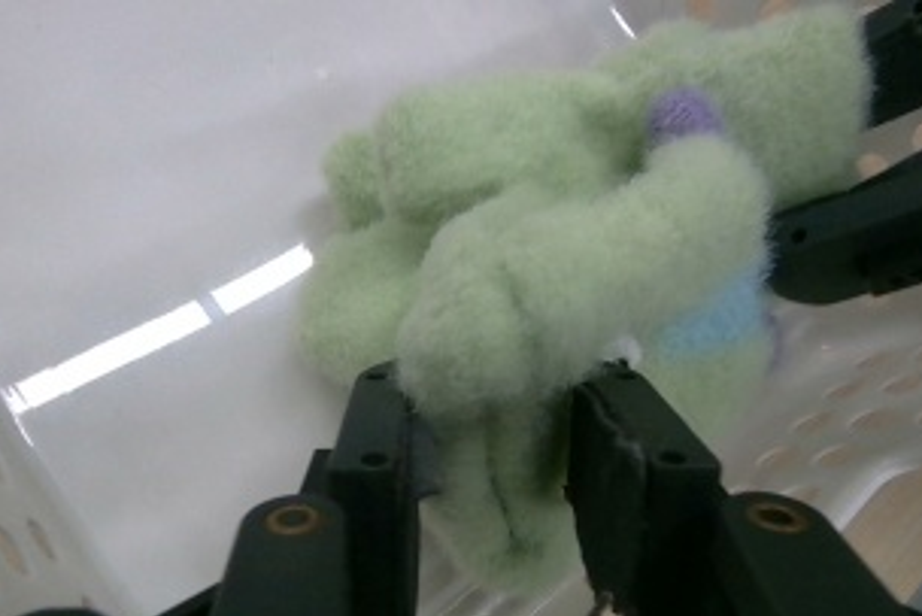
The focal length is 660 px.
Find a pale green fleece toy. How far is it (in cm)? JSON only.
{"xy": [514, 177], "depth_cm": 9.8}
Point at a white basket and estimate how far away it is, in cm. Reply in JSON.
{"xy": [65, 171], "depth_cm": 13.9}
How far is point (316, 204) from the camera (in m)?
0.156
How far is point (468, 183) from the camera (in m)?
0.096
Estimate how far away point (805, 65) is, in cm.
10.4
